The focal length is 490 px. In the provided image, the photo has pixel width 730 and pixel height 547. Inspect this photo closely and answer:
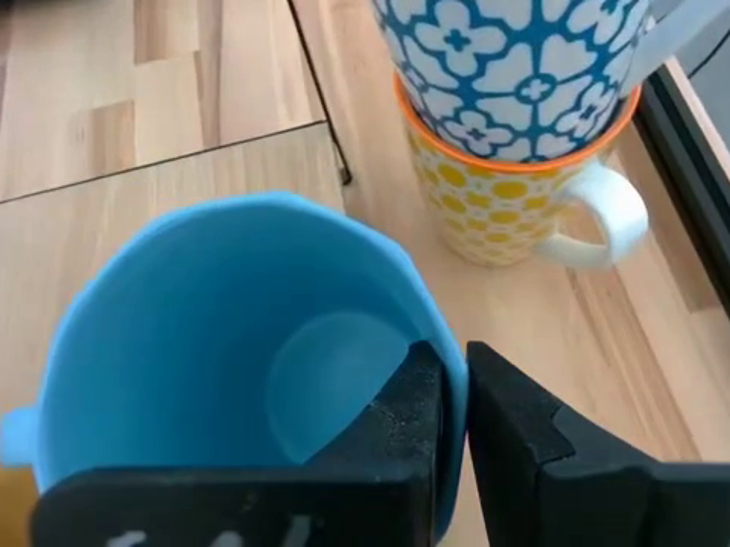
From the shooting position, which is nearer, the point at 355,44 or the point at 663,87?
the point at 663,87

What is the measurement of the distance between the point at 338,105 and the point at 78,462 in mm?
250

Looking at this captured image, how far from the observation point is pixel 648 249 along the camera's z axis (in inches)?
9.55

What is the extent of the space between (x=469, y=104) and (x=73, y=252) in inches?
7.88

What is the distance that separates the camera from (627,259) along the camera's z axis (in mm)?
244

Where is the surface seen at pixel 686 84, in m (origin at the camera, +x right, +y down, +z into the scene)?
(0.184, -0.108, 0.266)

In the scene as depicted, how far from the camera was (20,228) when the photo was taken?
0.253 m

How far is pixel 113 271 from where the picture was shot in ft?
0.380

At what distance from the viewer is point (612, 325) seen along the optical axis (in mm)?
232

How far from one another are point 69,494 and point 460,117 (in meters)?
0.135

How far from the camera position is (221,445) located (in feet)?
0.504

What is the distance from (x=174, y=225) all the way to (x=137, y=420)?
0.175 feet

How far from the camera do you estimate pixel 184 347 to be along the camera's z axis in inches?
5.70

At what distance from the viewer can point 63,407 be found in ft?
0.379

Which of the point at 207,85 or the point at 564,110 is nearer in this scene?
the point at 564,110

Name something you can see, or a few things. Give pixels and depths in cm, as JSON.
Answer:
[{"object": "blue mug", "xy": [230, 365], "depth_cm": 16.2}]

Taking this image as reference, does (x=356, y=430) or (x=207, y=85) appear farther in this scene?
(x=207, y=85)

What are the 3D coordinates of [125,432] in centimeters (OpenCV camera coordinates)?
(-5.9, 4.0, 12.8)
